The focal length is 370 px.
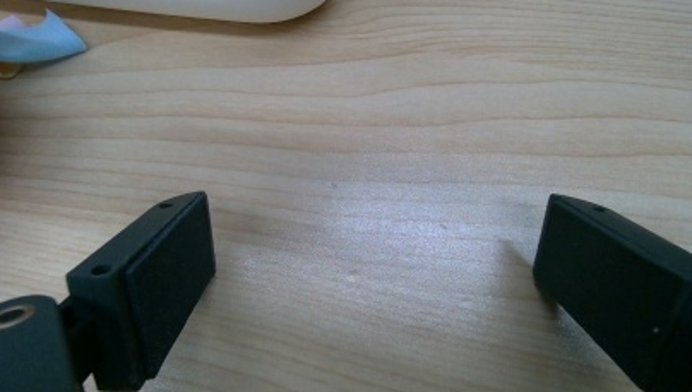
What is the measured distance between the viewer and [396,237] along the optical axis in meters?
0.10

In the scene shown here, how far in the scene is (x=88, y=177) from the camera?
0.11 metres

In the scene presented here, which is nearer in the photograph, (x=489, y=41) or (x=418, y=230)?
(x=418, y=230)

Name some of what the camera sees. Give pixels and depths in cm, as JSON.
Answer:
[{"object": "blue tassel scrap", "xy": [33, 38], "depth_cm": 12.7}]

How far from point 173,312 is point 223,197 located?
0.04 meters

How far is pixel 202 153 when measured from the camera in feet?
0.38

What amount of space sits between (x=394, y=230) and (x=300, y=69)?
6.8cm

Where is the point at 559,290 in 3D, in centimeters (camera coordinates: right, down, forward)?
(4.6, 2.0, 8.0)

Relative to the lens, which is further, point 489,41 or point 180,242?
point 489,41

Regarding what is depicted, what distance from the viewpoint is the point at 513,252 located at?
10.0 cm

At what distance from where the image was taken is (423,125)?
0.391 feet

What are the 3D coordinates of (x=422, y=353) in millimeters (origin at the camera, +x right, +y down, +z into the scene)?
(18, 37, 88)

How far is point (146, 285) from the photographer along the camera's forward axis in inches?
2.41

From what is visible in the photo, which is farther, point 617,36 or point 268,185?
point 617,36

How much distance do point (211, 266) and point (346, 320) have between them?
37mm

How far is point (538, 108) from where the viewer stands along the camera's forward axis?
0.404 ft

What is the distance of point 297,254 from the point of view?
0.327 ft

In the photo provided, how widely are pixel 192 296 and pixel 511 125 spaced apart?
0.10m
